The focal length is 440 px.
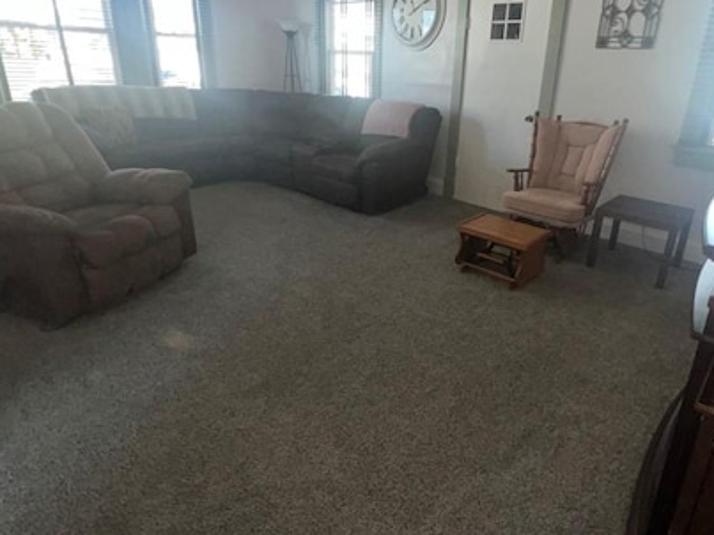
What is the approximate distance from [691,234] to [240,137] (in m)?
4.32

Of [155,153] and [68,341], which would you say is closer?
[68,341]

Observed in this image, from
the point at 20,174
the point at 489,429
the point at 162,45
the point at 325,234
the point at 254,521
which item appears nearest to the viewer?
the point at 254,521

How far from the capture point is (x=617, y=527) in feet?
4.34

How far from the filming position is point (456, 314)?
2419mm

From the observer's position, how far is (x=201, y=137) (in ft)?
15.6

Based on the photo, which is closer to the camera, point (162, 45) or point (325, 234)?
point (325, 234)

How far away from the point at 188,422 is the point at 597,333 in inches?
76.3

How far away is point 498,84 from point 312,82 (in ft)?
9.00

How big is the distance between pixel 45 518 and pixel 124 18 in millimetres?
5090

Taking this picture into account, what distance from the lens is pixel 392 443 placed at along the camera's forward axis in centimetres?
166

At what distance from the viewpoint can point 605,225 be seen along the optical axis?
340 cm

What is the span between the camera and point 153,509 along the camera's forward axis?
4.90ft

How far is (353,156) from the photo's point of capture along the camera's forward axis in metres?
4.05

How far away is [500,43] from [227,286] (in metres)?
2.93

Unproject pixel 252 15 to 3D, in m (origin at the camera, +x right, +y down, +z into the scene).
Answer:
(-1.21, -3.04, 5.18)

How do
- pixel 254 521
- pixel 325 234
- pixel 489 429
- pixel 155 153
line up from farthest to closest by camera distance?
pixel 155 153 > pixel 325 234 > pixel 489 429 > pixel 254 521

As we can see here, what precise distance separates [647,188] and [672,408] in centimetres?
212

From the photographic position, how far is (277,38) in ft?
17.8

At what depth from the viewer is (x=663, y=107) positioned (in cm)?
276

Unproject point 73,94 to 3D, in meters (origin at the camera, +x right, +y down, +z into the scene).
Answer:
(-2.51, -1.59, 4.18)

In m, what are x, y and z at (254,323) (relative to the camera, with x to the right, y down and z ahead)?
(-0.51, 0.27, 2.40)

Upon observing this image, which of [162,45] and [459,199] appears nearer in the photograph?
[459,199]
